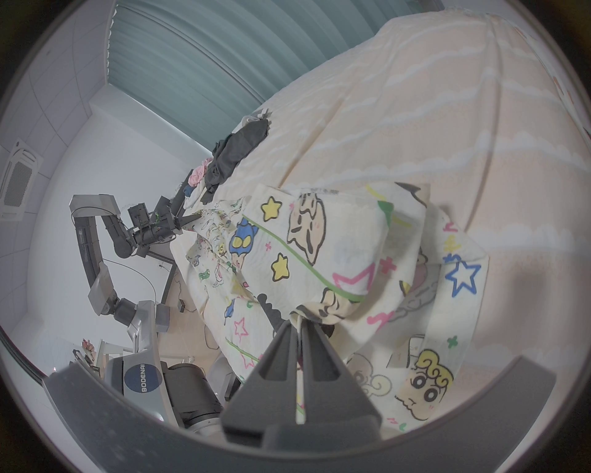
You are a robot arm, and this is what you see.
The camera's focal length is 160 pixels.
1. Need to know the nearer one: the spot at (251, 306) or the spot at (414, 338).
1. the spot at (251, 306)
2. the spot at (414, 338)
2
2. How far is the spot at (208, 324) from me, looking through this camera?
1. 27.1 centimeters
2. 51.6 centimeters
1
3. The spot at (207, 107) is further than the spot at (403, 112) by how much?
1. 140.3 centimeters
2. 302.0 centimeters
1
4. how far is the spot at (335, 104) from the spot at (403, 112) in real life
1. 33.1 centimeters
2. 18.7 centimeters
2
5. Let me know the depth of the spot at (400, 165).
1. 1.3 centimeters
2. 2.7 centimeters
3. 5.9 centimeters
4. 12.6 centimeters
4
